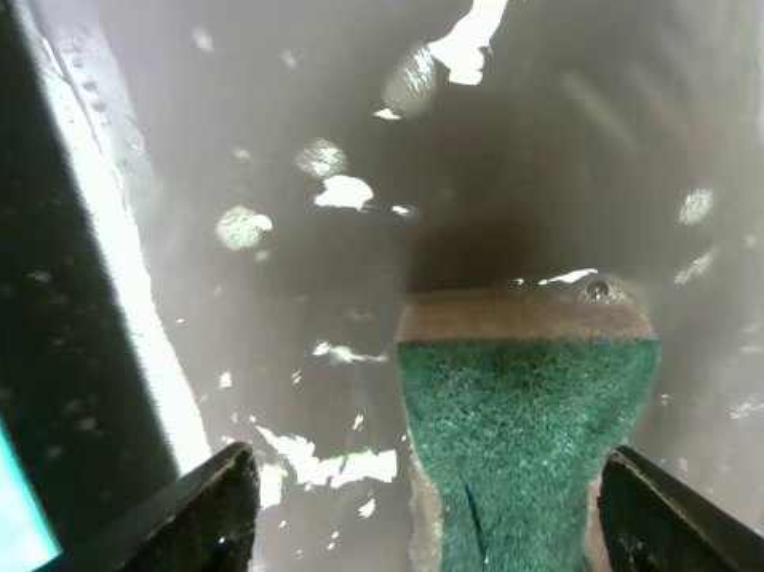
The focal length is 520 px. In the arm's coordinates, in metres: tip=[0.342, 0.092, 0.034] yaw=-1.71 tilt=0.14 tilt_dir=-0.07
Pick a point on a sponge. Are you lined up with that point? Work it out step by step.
Sponge: pixel (529, 366)
Going straight down, the gripper lands at: (426, 434)
Offset right in the picture ≈ 0.020 m
Offset up in the picture ≈ 0.017 m
Picture right, in the arm's axes = (cos(yaw), sin(yaw)) = (cos(-1.71), sin(-1.71)) = (-0.139, -0.990)
Picture up, in the arm's axes = (-sin(yaw), cos(yaw)) = (0.990, -0.139)
Move = offset right * picture right + offset up * picture up = 0.020 * (-0.139, -0.990) + 0.017 * (0.990, -0.139) = (0.014, -0.022) m
Target = tip + move = (0.342, 0.092) + (0.014, -0.022) = (0.356, 0.070) m
Distance to move = sqrt(0.014^2 + (-0.022)^2) = 0.026 m
Lined up (within 0.02 m)? 0.026 >= 0.02, so no
